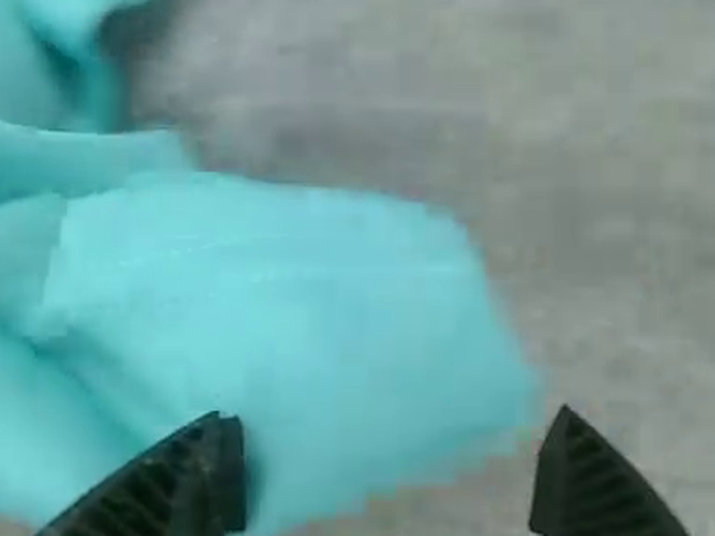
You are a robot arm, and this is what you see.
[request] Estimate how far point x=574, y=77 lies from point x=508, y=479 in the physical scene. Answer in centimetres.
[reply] 10.1
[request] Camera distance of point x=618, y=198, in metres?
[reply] 0.199
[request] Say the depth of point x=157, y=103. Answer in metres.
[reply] 0.173
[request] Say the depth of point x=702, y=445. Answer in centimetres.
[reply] 22.8
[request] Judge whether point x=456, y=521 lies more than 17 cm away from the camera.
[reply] Yes
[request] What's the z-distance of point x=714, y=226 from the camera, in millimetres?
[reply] 206
